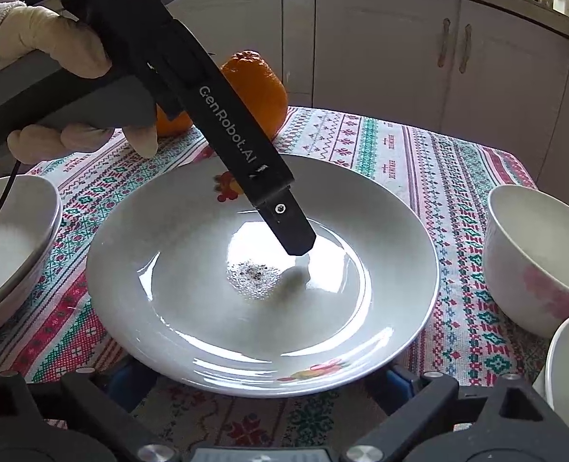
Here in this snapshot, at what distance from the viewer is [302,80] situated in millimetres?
941

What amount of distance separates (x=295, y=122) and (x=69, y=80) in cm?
28.9

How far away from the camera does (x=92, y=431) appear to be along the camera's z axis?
59 mm

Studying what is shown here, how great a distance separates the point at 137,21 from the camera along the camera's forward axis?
11.7 cm

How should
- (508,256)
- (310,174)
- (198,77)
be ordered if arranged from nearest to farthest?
(198,77) < (508,256) < (310,174)

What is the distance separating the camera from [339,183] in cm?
20.5

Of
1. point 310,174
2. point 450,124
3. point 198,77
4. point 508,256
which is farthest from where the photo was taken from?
point 450,124

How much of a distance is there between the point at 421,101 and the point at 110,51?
0.941 metres

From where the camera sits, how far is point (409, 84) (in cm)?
88.2

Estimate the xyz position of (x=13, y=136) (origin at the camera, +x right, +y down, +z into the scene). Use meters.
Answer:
(-0.139, -0.054, 0.140)

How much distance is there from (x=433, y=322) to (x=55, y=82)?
23.4cm

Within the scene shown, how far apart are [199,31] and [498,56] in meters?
0.835

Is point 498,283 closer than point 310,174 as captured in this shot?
Yes

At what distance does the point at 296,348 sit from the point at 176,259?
0.254ft

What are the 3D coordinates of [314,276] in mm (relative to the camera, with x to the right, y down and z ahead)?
(15, 22, 173)

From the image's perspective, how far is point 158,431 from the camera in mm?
125

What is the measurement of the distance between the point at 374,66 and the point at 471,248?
2.617ft

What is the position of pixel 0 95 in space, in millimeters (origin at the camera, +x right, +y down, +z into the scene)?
(-142, -75, 128)

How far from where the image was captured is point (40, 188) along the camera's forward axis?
0.213 meters

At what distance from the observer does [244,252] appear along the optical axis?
0.604 feet

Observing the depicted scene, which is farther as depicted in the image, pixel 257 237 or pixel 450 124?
pixel 450 124

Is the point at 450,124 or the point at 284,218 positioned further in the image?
the point at 450,124

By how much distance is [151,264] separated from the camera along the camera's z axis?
17.1cm
